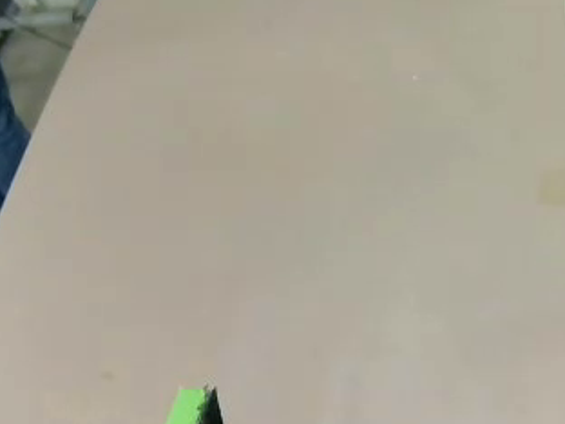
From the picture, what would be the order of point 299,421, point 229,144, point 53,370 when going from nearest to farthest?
point 299,421 < point 53,370 < point 229,144

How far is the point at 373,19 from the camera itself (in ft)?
2.380

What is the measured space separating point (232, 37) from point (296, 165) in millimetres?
207

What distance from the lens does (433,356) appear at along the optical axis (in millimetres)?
521

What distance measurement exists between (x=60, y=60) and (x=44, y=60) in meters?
0.077

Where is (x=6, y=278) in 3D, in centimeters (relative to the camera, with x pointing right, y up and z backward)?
(-29.1, -7.0, -64.8)

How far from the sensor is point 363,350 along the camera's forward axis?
53.7 cm

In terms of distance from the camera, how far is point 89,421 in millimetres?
551

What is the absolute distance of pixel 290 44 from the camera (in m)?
0.728

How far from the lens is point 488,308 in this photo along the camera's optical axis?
1.747 ft

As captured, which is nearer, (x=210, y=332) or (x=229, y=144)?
(x=210, y=332)

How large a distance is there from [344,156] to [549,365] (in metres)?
0.277

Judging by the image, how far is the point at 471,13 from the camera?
0.703m

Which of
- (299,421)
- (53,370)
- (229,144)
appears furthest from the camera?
(229,144)

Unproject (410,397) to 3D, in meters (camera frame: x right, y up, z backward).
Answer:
(0.101, -0.150, -0.508)

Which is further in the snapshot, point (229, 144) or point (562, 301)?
point (229, 144)

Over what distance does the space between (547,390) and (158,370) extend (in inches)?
13.06

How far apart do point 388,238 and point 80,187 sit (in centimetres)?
33.3

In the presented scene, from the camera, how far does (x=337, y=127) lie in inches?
25.89

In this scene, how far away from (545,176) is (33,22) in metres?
2.226

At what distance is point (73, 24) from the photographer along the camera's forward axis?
2249mm

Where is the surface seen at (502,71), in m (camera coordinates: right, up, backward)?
(0.230, 0.148, -0.653)

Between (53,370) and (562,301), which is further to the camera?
(53,370)
